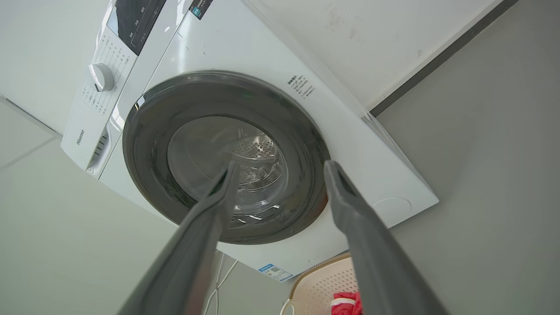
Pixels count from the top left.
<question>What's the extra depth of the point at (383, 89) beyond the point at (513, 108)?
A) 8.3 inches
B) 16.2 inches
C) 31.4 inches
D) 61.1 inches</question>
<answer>B)</answer>
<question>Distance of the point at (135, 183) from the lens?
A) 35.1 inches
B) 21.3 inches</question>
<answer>B)</answer>
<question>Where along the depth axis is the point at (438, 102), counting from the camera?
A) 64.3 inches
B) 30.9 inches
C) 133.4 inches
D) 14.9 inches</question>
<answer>B)</answer>
